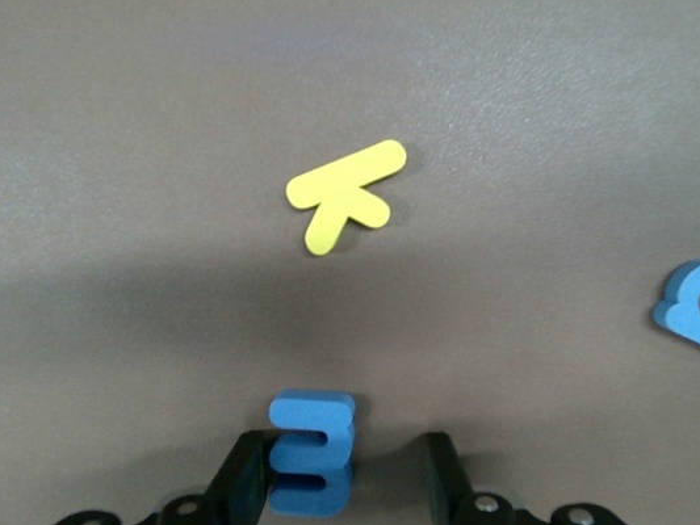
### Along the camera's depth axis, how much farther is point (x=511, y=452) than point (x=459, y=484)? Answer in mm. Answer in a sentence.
The depth of point (x=511, y=452) exceeds that of point (x=459, y=484) by 26 mm.

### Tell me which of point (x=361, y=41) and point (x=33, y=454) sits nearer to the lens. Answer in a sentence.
Between point (x=361, y=41) and point (x=33, y=454), the one closer to the camera is point (x=361, y=41).

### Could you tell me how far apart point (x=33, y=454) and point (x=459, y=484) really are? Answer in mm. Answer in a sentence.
The vector from point (x=33, y=454) to point (x=459, y=484) has a length of 131 mm.

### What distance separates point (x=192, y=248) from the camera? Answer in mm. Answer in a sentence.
The camera sees point (x=192, y=248) at a depth of 149 mm.

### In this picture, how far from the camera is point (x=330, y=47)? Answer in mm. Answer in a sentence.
Point (x=330, y=47) is at a depth of 139 mm.

